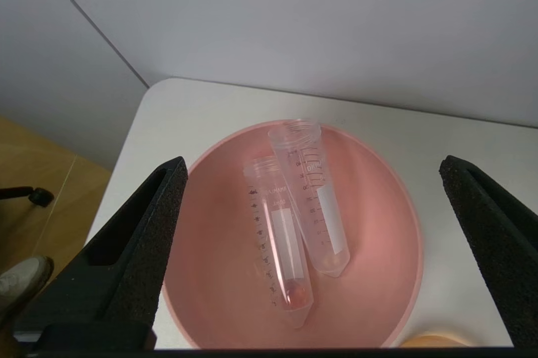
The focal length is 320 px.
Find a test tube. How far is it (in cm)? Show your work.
Pixel: (283, 260)
Edge pixels: (263, 157), (296, 327)
Apparent span = sqrt((296 - 263)^2 + (327 - 157)^2) = 173 px
Actual span: about 11.9 cm
Distance = focal length * actual span / apparent span = 320 * 11.9 / 173 = 22.0 cm
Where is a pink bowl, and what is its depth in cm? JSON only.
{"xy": [216, 294], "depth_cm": 21.5}
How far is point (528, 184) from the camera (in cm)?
25.5
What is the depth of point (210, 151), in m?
0.203
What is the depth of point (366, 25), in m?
0.203
